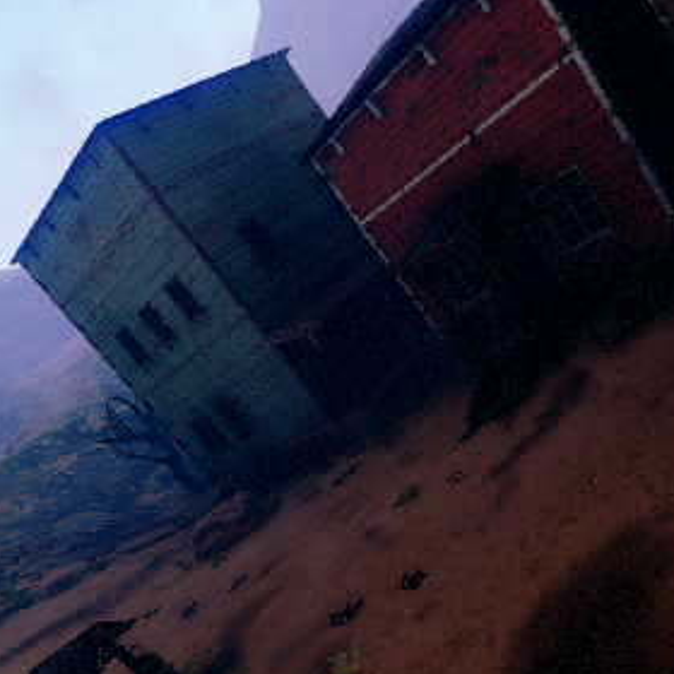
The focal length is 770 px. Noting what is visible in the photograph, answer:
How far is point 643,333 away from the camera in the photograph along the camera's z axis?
1365 cm

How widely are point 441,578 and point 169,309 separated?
16332mm

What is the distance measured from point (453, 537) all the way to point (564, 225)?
789cm

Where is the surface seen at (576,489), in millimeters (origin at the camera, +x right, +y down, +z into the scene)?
(3461, 2218, 10579)

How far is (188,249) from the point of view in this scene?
23.3m

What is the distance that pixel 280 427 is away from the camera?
993 inches

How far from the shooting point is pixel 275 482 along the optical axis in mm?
27288

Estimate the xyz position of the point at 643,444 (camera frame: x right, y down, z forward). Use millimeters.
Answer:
(4389, 1536, 10437)

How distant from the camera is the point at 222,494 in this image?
98.9 feet

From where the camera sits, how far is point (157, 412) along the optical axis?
95.1ft

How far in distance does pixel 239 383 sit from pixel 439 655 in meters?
16.9

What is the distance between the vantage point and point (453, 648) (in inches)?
358

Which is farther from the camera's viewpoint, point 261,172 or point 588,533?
point 261,172

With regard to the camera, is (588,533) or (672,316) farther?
(672,316)

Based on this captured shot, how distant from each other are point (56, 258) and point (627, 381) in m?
20.5

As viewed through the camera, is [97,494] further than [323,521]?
Yes

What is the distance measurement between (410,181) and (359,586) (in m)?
10.0

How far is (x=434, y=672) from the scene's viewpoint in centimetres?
888

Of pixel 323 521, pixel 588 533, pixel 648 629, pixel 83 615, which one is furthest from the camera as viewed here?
pixel 83 615

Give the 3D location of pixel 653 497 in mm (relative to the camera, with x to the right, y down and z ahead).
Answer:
(3950, 1998, 9004)

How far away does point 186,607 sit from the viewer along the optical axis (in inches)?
792

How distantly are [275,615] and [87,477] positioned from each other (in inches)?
1408

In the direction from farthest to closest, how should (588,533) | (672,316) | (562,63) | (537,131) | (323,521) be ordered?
(323,521) > (537,131) > (562,63) > (672,316) > (588,533)
